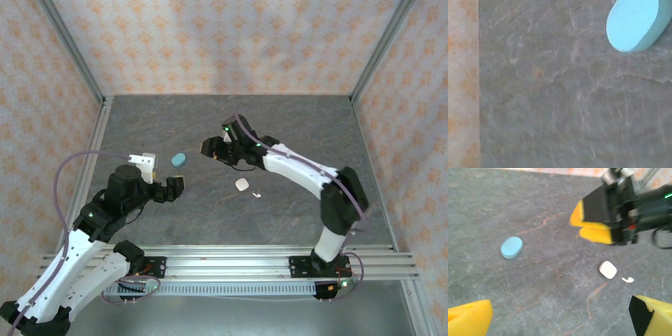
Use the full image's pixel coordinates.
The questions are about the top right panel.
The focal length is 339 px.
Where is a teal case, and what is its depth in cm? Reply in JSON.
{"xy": [639, 15], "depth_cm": 25.0}
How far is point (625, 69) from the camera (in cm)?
29.7
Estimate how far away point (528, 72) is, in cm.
41.8
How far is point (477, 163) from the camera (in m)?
0.638
